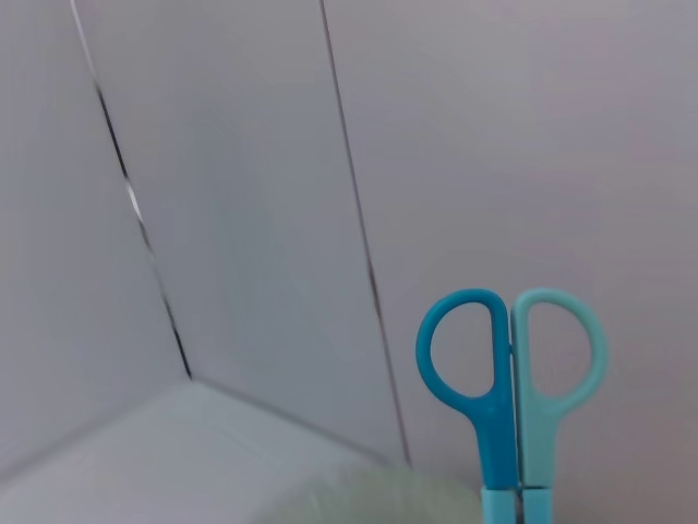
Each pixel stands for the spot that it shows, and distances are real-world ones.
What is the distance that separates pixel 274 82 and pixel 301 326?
10.00 inches

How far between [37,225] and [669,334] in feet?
2.19

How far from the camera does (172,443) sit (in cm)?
79.2

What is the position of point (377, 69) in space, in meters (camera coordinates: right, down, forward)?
(0.016, -0.144, 0.491)

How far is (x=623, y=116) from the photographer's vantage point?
0.38 m

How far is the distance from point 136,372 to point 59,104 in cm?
35.1

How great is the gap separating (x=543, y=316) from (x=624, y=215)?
101mm

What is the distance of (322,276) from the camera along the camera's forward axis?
0.64m

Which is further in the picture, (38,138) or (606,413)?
(38,138)

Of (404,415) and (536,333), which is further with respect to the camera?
(404,415)

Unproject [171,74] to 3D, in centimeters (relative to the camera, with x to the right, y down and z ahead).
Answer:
(-18.7, -19.1, 67.3)

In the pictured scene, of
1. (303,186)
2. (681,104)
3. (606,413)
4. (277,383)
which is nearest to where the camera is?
(681,104)

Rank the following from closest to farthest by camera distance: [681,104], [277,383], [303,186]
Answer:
[681,104] → [303,186] → [277,383]

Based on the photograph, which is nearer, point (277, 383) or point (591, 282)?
point (591, 282)

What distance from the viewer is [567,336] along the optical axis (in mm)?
465

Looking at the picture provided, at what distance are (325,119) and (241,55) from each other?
0.11m

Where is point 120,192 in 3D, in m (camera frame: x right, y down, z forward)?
(-0.293, -0.088, 0.825)

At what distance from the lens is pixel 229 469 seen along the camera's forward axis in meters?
0.72

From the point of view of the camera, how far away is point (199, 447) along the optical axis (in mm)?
777

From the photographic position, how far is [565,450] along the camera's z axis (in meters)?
0.51

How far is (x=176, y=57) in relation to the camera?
65.6 cm

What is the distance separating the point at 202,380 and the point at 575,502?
0.55 meters

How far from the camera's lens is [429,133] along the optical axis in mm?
479
